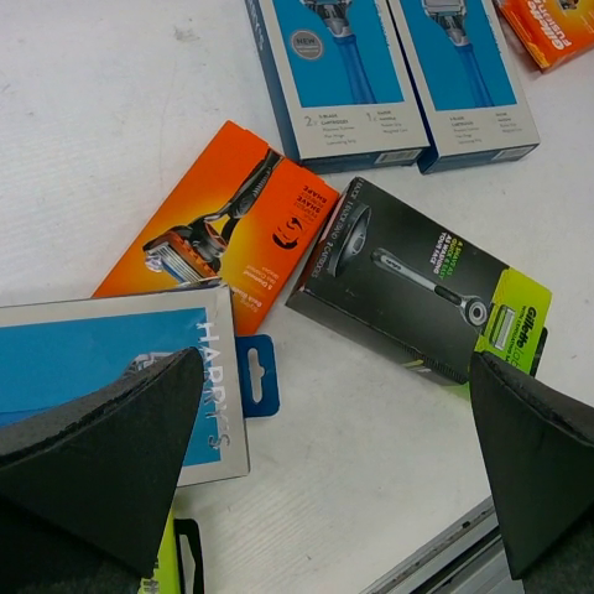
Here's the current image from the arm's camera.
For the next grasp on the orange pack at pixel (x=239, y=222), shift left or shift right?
Left.
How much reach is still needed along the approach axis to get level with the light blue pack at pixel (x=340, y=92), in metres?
0.29 metres.
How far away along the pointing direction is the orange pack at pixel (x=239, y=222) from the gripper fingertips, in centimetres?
18 centimetres.
